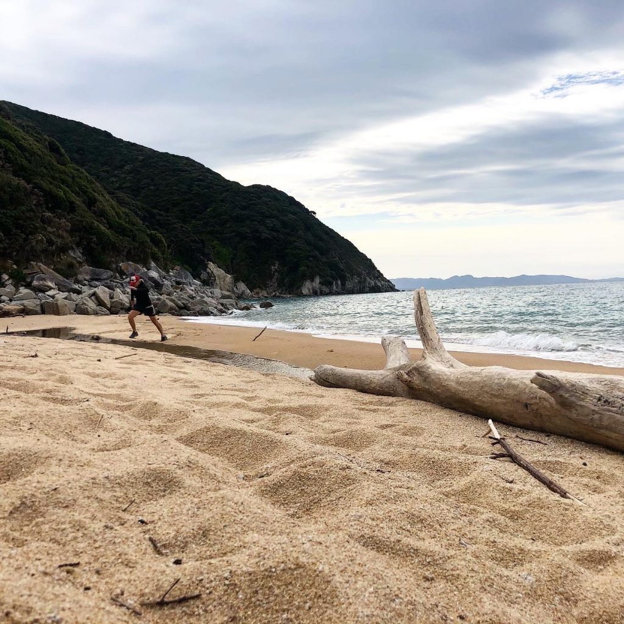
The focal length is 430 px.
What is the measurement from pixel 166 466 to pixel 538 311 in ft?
68.0

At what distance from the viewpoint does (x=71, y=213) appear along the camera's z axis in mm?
27109

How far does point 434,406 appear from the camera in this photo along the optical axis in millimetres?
4523

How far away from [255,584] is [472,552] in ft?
3.11

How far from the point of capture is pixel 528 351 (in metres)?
9.39

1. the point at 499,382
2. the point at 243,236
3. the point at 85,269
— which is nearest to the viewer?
the point at 499,382

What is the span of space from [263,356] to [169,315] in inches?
594

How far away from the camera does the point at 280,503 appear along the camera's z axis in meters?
2.15

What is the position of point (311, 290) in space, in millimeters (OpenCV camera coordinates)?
(-51, -3605, 71000)

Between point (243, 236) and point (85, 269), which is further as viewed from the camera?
point (243, 236)

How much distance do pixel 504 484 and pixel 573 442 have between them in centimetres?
130

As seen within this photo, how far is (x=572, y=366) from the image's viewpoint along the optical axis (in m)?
7.26

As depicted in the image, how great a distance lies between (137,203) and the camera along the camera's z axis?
53.3m

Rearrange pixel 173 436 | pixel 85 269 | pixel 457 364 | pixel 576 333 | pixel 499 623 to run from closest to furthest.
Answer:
pixel 499 623, pixel 173 436, pixel 457 364, pixel 576 333, pixel 85 269

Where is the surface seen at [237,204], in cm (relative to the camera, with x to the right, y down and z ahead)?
(-1274, -1836, 7275)

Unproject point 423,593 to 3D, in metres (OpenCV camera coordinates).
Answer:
(0.40, 1.01, 1.53)

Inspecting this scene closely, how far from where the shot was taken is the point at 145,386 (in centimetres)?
450

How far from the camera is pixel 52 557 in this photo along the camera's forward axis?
1.47 metres

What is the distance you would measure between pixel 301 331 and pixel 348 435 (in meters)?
11.4

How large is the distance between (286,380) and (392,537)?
4156mm

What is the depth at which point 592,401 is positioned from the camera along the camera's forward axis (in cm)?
327

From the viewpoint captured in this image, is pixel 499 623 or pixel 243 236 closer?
pixel 499 623

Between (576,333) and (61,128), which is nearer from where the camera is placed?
(576,333)
